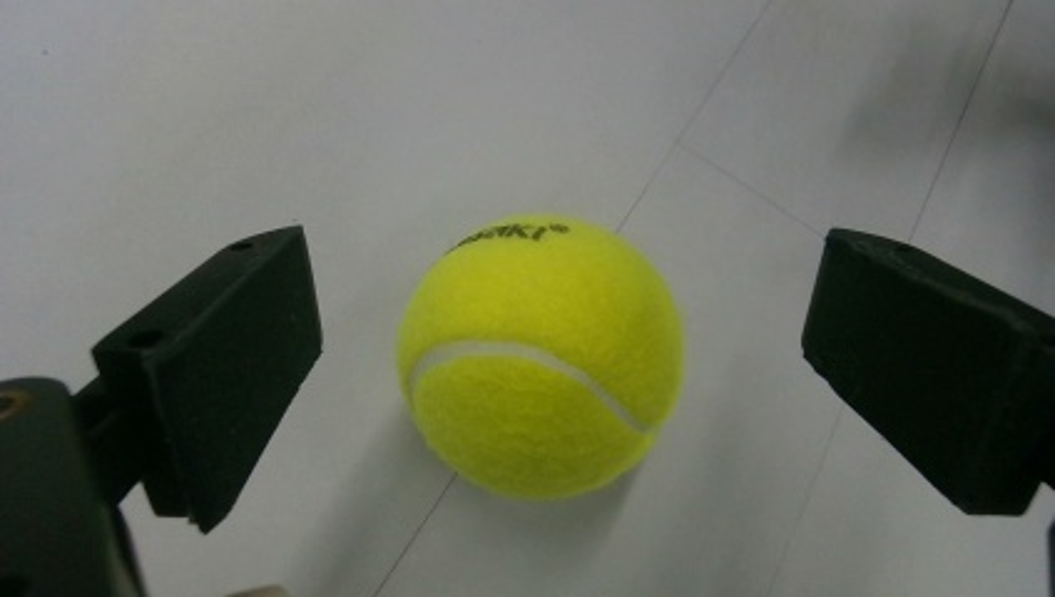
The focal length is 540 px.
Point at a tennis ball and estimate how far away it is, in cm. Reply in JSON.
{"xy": [541, 332], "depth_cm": 10.1}
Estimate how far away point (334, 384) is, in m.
0.154
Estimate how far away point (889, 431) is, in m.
0.077
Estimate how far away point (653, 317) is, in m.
0.112
